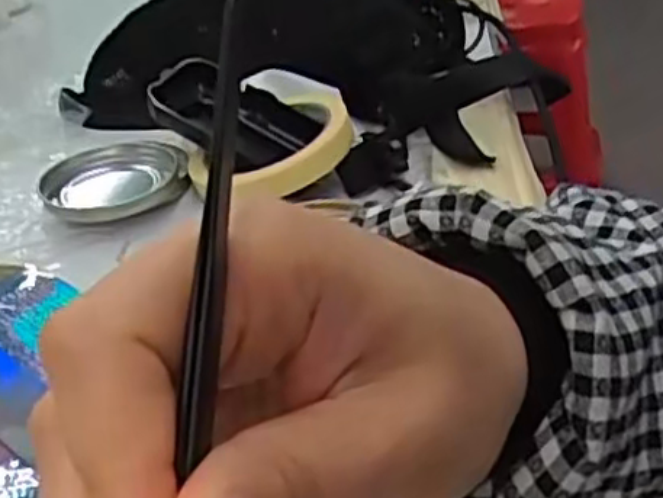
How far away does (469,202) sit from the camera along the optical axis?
0.23m

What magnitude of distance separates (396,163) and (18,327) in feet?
0.72

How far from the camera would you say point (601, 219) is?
282mm

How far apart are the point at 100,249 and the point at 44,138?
6.63 inches

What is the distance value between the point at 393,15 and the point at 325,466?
543 mm

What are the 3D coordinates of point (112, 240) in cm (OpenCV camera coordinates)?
(-12.1, -0.5, 51.2)

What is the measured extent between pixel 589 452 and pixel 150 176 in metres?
0.38

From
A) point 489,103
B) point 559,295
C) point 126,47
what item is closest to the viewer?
point 559,295

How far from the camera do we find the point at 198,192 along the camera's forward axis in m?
0.53

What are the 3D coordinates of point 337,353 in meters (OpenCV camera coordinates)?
(0.001, 0.019, 0.169)

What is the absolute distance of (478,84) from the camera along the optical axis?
1.863 ft

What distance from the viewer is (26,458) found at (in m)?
0.36

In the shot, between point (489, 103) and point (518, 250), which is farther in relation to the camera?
point (489, 103)

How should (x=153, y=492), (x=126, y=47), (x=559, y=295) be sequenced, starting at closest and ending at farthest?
(x=153, y=492) < (x=559, y=295) < (x=126, y=47)

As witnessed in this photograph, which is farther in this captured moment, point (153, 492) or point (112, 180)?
point (112, 180)

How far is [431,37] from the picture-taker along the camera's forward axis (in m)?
0.66

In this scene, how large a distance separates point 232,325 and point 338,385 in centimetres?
2.7

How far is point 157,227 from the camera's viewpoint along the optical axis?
528 mm

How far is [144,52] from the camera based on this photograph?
0.69 meters

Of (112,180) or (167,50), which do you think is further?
(167,50)

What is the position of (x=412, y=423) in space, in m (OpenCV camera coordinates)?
(0.014, 0.031, 0.166)

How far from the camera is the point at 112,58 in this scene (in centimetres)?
67.6

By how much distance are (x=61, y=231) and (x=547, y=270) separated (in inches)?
13.77
